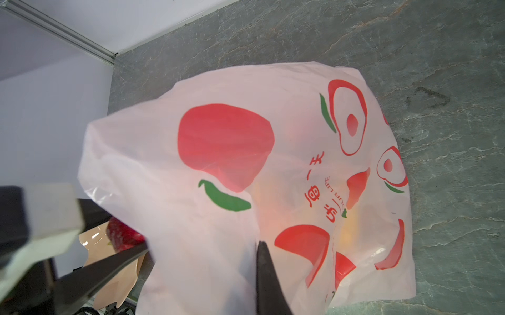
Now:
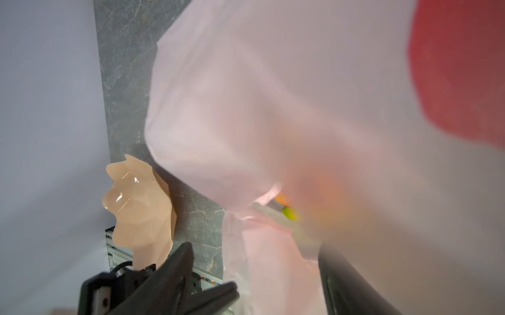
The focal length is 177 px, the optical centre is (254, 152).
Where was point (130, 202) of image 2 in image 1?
[105, 238]
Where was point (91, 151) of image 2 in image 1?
[80, 187]
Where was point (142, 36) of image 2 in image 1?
[145, 100]
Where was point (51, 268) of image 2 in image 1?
out of view
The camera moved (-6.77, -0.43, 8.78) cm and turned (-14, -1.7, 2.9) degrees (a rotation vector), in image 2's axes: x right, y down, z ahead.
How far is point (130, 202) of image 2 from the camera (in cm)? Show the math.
Match in image 1: (105, 238)
Lens distortion: small
Corrected for the turn = (105, 238) rotated by (14, 1.7, -2.9) degrees = (129, 194)
Disparity in y = 194 − 202 = -8 px, too small to triangulate
Depth ≈ 46.8 cm
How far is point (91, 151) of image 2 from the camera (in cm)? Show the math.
Match in image 1: (80, 187)
Lens distortion: small
Corrected for the turn = (80, 187) rotated by (14, 1.7, -2.9) degrees = (95, 151)
Disparity in x = 95 − 91 = 4 px, too small to triangulate
Depth ≈ 55.8 cm
